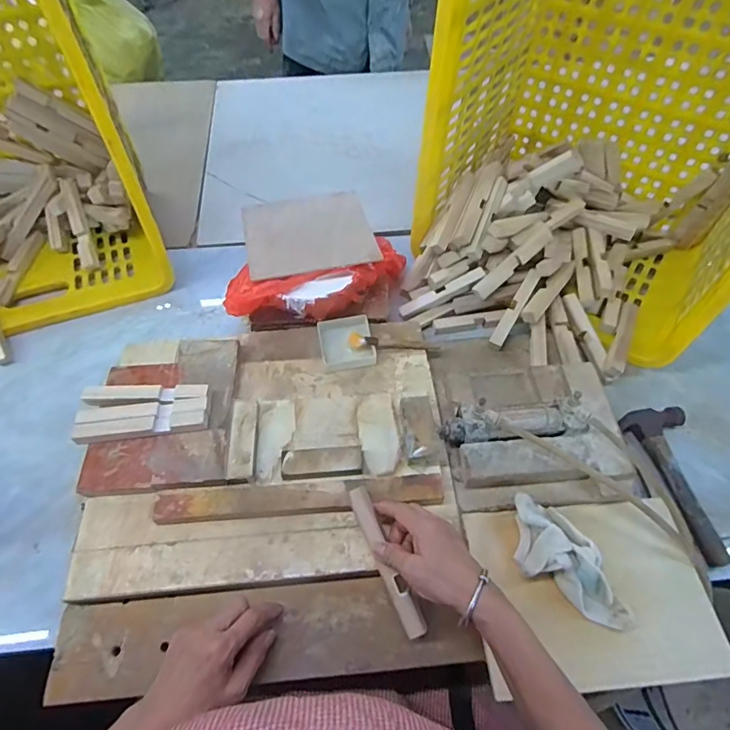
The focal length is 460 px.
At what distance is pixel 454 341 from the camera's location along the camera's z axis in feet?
2.238

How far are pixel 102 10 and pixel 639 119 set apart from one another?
116.1 cm

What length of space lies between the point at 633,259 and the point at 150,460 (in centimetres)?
77.8

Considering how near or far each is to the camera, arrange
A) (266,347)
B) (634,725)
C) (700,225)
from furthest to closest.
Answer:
1. (634,725)
2. (700,225)
3. (266,347)

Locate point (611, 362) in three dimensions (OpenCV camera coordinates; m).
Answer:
(0.333, -0.003, 0.628)

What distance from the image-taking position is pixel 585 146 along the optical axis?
766mm

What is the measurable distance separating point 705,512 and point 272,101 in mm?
1149

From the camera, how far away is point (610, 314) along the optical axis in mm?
681

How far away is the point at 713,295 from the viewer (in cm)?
54.5

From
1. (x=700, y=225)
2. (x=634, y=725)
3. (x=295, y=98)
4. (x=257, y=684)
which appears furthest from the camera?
(x=295, y=98)

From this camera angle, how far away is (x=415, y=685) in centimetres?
53.2

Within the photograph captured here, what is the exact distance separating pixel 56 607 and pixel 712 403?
2.759 ft

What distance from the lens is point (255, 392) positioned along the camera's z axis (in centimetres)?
60.0

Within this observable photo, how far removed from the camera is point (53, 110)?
0.737m

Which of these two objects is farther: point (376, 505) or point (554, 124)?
point (554, 124)

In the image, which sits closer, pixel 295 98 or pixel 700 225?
pixel 700 225

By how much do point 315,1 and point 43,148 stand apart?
0.767m

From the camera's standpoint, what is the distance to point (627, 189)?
0.789 m

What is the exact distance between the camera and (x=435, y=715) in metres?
0.512

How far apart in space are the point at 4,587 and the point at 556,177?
2.924 feet

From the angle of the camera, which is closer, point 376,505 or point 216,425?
point 376,505

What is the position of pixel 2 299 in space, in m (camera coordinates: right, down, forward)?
(-0.562, -0.101, 0.720)

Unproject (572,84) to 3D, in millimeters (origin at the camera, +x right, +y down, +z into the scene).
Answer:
(329, -445, 737)
